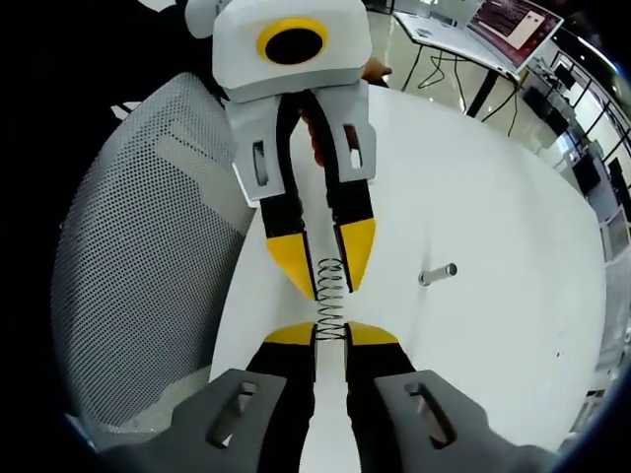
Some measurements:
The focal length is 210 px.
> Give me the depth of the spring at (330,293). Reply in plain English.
Roughly 206 mm.
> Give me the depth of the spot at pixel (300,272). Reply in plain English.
118 mm from the camera.
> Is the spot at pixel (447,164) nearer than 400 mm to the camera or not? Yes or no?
yes
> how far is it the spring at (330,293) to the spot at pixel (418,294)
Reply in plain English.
That's roughly 95 mm.
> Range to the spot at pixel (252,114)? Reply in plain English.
Roughly 97 mm.
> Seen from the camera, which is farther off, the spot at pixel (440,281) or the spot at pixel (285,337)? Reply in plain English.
The spot at pixel (440,281).
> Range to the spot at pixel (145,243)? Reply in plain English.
Roughly 140 mm.
